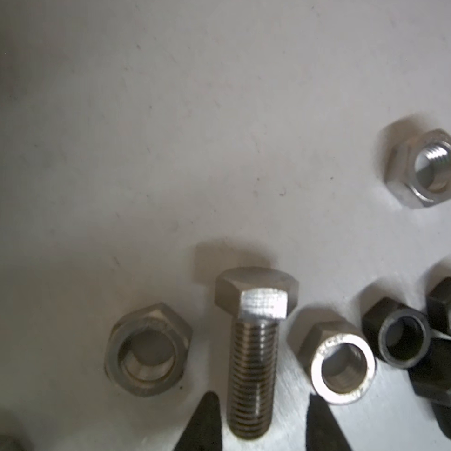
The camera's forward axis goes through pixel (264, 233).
Tell me the coordinates of the silver nut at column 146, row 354 in the camera's frame of reference, where the axes are x right, y down, z forward, in centimetres. (-3.8, 3.6, 10.1)
